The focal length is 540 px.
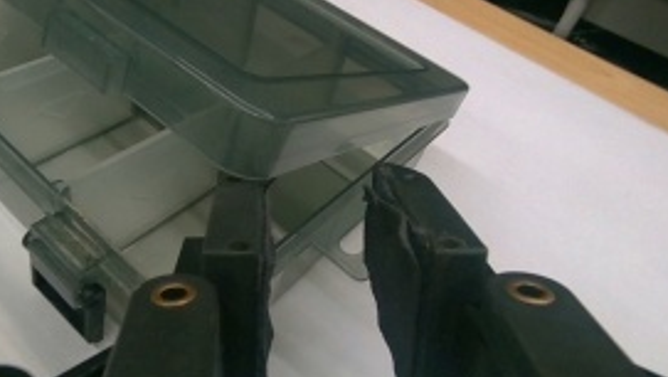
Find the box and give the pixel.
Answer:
(158, 16)

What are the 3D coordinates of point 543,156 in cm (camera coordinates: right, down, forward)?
(9.8, -1.5, 26.5)

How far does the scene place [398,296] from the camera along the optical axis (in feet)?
0.287

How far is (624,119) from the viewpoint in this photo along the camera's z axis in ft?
1.008

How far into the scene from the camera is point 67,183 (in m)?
0.123

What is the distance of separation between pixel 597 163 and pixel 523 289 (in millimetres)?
223

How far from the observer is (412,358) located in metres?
0.083

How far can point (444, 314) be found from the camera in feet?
0.259

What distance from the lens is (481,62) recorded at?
0.312 m

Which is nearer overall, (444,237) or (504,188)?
(444,237)

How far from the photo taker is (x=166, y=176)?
160mm

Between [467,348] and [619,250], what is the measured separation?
0.182m

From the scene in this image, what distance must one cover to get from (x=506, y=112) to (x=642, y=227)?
3.17 inches

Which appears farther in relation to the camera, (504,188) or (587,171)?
(587,171)

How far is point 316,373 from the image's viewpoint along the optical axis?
0.158 meters

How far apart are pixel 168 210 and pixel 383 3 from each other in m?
0.218

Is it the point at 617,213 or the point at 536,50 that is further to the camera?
the point at 536,50

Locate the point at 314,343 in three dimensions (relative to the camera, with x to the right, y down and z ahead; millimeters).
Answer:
(-6, 47, 164)
